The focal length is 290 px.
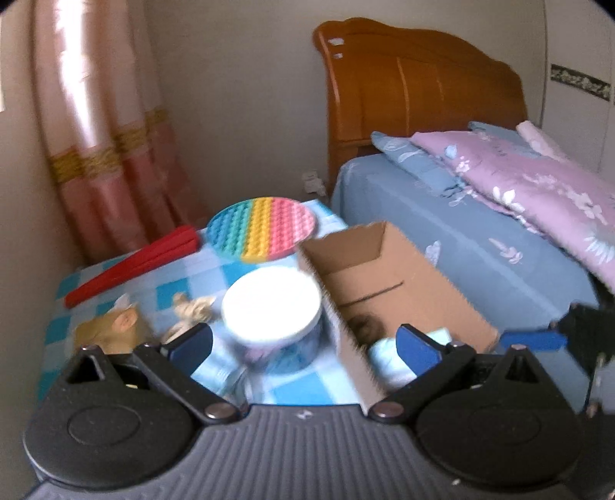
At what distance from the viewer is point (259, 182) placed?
3.897 ft

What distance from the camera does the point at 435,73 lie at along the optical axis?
3.474ft

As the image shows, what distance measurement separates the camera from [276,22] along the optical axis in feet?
2.680

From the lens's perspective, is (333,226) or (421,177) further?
(421,177)

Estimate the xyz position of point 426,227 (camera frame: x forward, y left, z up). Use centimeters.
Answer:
(75.0, -34.1, 8.1)

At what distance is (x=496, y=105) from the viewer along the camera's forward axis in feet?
4.109

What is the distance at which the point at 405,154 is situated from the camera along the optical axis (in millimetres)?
954

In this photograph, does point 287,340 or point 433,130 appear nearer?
point 287,340

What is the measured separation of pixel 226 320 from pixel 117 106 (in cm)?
49.8

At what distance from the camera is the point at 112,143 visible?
1.349 feet

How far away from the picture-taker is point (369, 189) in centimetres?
95.4

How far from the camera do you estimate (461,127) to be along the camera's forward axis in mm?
1214

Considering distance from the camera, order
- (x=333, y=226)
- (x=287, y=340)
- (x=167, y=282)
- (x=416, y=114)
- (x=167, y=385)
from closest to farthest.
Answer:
(x=167, y=385)
(x=287, y=340)
(x=167, y=282)
(x=333, y=226)
(x=416, y=114)

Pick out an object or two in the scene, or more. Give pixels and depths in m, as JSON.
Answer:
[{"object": "white-lidded jar", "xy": [271, 307], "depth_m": 0.265}]

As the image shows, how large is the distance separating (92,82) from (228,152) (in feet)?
2.467

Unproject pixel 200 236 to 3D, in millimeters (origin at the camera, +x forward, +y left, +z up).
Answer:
(491, 187, 36)

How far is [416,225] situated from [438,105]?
77.8cm

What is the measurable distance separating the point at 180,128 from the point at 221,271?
2.576 ft
